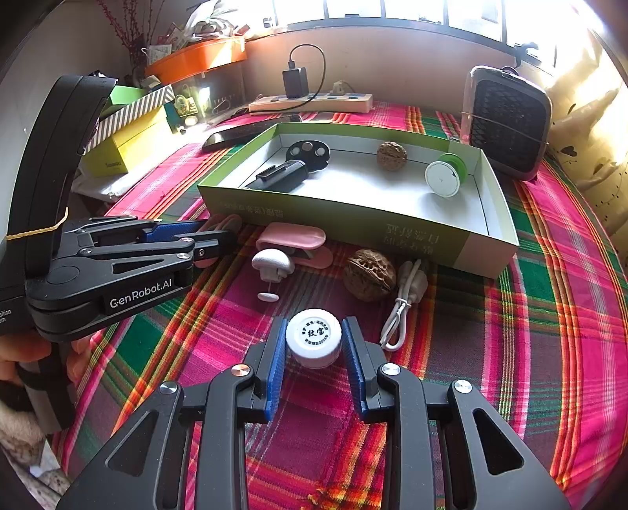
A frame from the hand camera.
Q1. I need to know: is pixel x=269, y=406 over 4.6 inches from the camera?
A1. Nope

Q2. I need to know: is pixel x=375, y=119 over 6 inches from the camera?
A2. Yep

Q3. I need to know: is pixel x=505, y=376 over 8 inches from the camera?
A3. Nope

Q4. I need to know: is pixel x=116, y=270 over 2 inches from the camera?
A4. Yep

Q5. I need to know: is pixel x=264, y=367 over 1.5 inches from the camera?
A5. Yep

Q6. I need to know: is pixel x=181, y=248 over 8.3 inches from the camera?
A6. Nope

